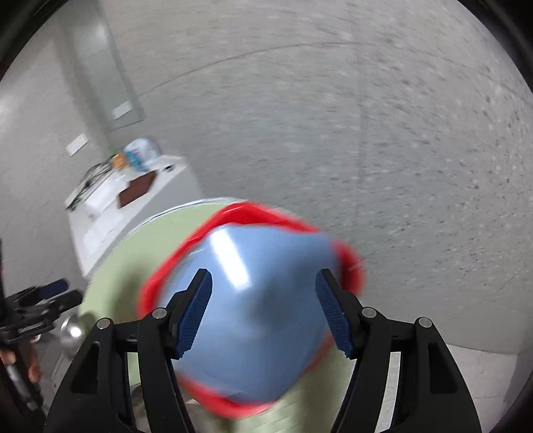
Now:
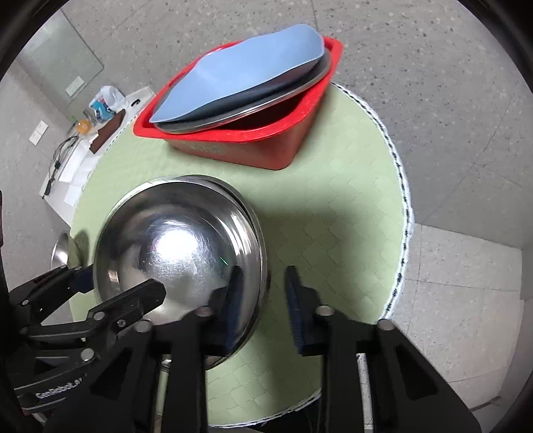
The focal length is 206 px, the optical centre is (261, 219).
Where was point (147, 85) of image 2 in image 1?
[181, 155]
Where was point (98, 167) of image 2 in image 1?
[115, 255]
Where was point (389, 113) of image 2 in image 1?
[412, 256]
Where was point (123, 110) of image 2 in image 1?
[155, 171]
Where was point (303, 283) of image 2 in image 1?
out of view
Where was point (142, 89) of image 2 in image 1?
[177, 158]
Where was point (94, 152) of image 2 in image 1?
[119, 206]
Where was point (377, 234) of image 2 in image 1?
out of view
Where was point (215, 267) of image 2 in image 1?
out of view
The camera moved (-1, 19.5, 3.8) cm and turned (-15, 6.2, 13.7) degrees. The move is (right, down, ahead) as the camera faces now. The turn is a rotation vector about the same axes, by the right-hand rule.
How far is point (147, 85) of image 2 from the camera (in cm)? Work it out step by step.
Match in image 1: (181, 155)
Lens distortion: too large to triangulate
Estimated depth: about 59.4 cm
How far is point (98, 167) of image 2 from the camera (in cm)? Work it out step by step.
Match in image 1: (115, 255)
Lens distortion: too large to triangulate
Estimated depth: about 35.2 cm
